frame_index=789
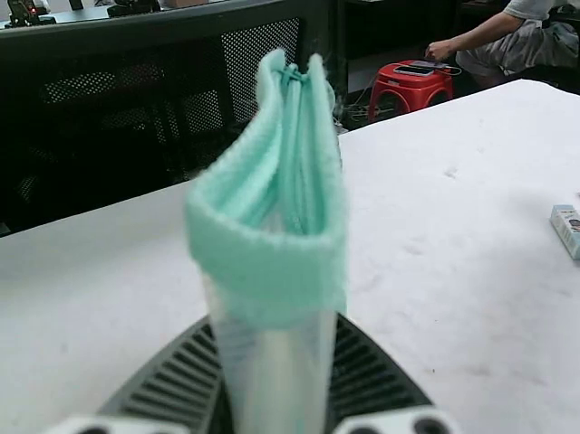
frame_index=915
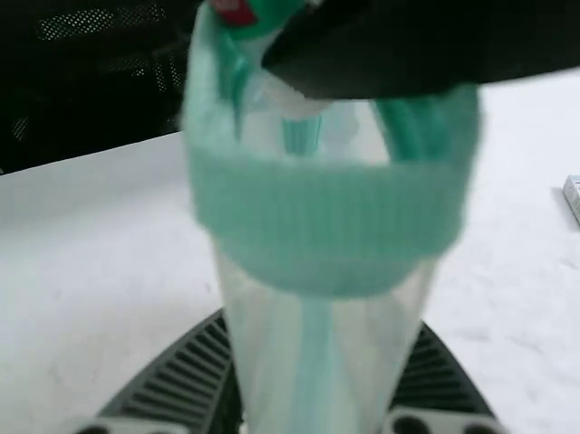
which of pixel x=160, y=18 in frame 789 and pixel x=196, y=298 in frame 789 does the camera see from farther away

Pixel x=160, y=18 in frame 789 is farther.

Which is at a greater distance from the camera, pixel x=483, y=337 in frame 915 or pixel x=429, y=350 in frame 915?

The more distant is pixel x=483, y=337 in frame 915.

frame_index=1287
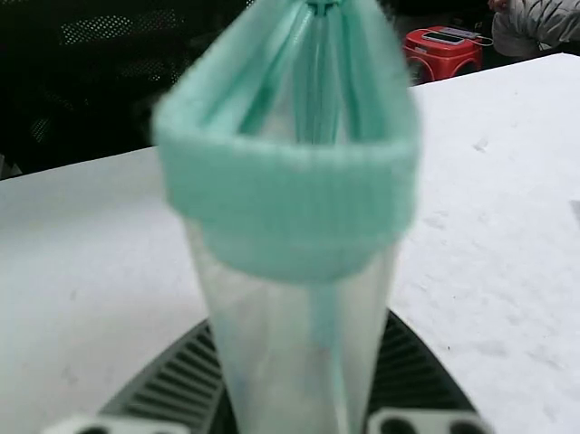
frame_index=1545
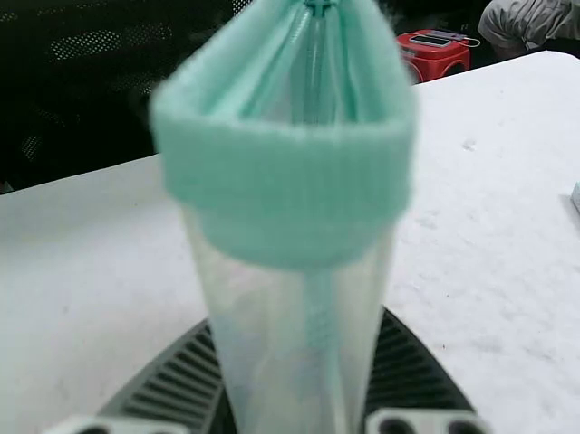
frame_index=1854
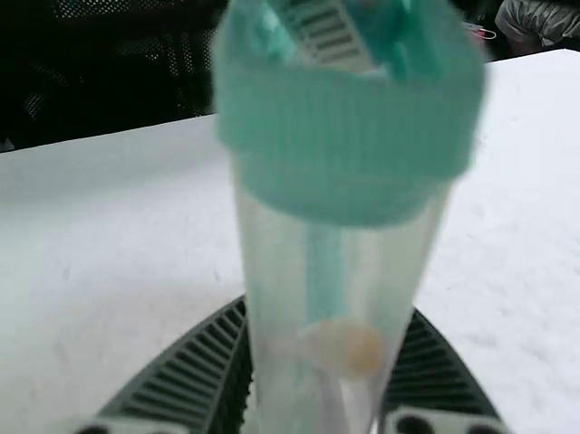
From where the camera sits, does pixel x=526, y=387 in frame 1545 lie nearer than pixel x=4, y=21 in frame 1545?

Yes.

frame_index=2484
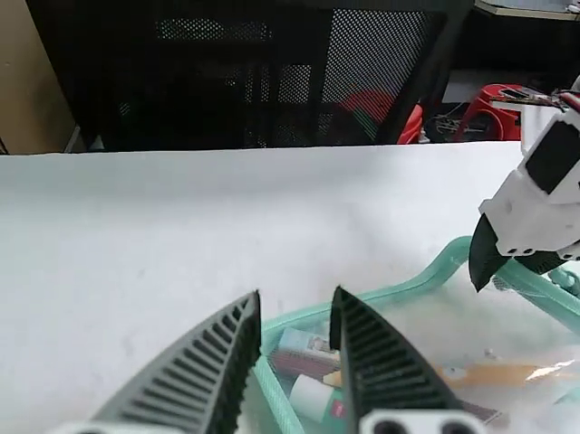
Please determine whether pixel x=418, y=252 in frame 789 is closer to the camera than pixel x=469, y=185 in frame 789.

Yes.

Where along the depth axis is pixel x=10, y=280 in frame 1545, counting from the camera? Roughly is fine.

I'd estimate 33 cm.

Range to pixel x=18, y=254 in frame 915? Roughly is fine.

The depth is 34 cm.

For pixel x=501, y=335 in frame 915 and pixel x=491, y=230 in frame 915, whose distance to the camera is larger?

Pixel x=491, y=230 in frame 915 lies farther out.

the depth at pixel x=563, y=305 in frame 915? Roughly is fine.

It's 26 cm away.

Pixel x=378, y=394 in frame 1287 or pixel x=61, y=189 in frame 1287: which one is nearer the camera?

Pixel x=378, y=394 in frame 1287, it seems.

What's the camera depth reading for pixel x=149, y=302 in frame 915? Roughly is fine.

That's 29 cm.

